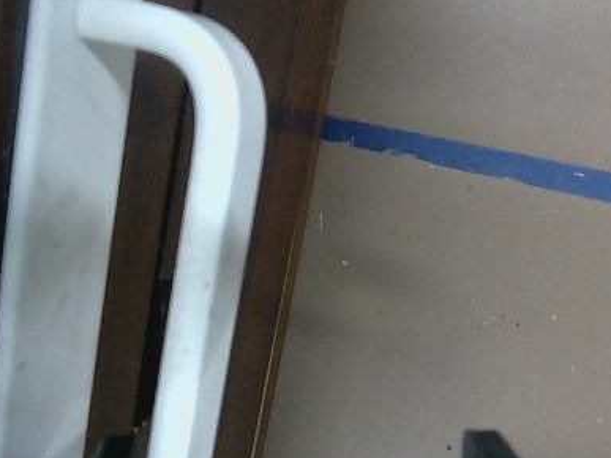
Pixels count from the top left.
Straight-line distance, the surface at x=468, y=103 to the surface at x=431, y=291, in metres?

I'd say 0.069 m.

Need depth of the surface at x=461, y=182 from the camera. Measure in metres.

Maybe 0.262 m.

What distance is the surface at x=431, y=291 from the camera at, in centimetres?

27.1 cm from the camera.

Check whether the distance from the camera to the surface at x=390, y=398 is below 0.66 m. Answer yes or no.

yes

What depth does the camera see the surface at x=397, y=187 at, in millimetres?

Estimated at 269 mm.

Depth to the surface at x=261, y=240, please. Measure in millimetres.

243 mm from the camera.

